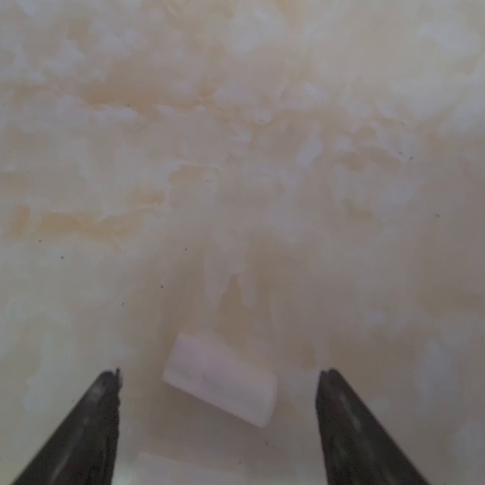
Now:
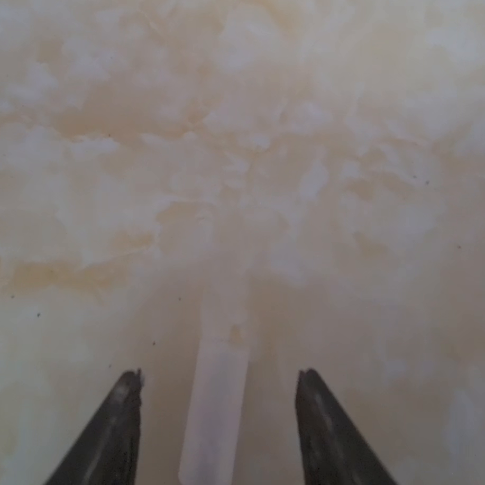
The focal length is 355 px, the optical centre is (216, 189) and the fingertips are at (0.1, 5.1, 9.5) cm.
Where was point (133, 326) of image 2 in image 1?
[144, 271]
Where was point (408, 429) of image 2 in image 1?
[385, 375]
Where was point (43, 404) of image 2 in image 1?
[64, 334]
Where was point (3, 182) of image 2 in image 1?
[35, 142]
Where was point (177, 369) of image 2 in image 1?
[181, 309]
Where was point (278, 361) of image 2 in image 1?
[271, 307]
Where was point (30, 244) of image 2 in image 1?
[57, 196]
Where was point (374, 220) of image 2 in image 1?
[362, 189]
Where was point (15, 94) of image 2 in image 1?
[47, 66]
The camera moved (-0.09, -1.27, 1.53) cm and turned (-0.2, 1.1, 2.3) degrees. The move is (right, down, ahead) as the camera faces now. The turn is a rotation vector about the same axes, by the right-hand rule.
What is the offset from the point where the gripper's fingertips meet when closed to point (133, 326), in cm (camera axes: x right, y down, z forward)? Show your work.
In image 1: (144, 271)
Lens distortion: small
Without the rotation = (144, 271) rotated by (0.2, -1.1, -2.3) degrees = (140, 273)
Shift in y = 273 - 326 = -53 px
Pixels from centre = 273 - 189 = 84 px
Depth = (focal length * move down - pixels from centre * move ahead) / shift = (355 * (-1.27) - 84 * 1.53) / (-53) = (-450.85 - 128.52) / (-53) = -579.37 / (-53) = 10.9 cm
Right of the camera ~ -2.6 cm
Down from the camera ~ 3.9 cm
From the fingertips = (right, down, depth) - fingertips = (-2.6, 3.9, 10.9) - (0.1, 5.1, 9.5) = (-2.7, -1.2, 1.4) cm
Would closing now pinch that exact spot? no
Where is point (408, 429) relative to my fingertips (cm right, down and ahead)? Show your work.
In image 1: (385, 375)
Lens distortion: small
Without the rotation = (385, 375) rotated by (0.2, -1.1, -2.3) degrees = (384, 365)
Shift in y = 365 - 429 = -64 px
Pixels from centre = 365 - 189 = 176 px
Depth = (focal length * move down - pixels from centre * move ahead) / shift = (355 * (-1.27) - 176 * 1.53) / (-64) = (-450.85 - 269.28) / (-64) = -720.13 / (-64) = 11.3 cm
Right of the camera ~ 6.2 cm
Down from the camera ~ 7.2 cm
From the fingertips = (right, down, depth) - fingertips = (6.2, 7.2, 11.3) - (0.1, 5.1, 9.5) = (6.1, 2.1, 1.8) cm
Would closing now pinch that exact spot? no
